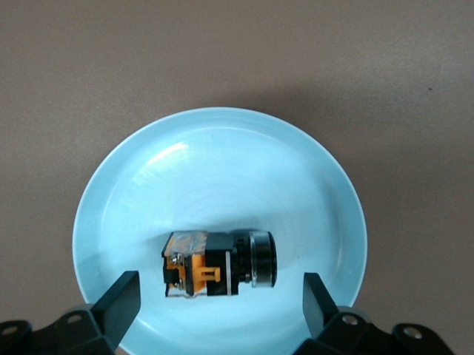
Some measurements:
how much do we translate the arm in the plane perpendicular to the gripper's axis to target the switch located at x=218, y=265
[centimeters] Digits only. Positive means right and up. -0.1, +1.4
What is the Euclidean distance from the gripper fingertips to the plate located at x=221, y=159, in centimeters? Digits only. 7.8
